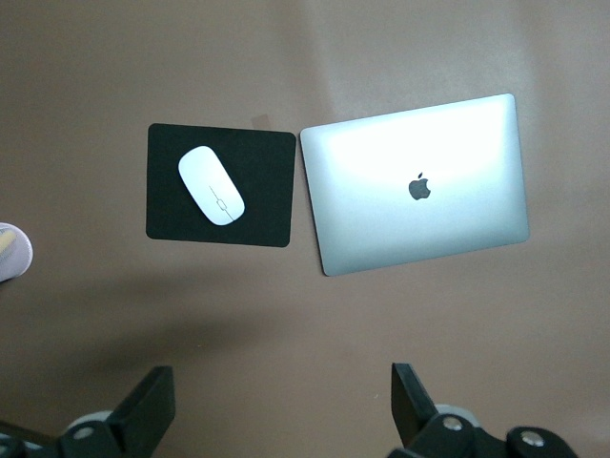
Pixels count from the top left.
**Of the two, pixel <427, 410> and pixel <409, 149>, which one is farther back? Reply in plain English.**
When pixel <427, 410> and pixel <409, 149> are compared by camera distance, the farther is pixel <409, 149>.

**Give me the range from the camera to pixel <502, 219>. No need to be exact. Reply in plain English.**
The depth of pixel <502, 219> is 53 cm.

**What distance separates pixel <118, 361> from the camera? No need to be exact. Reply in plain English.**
The image puts pixel <118, 361> at a depth of 55 cm.

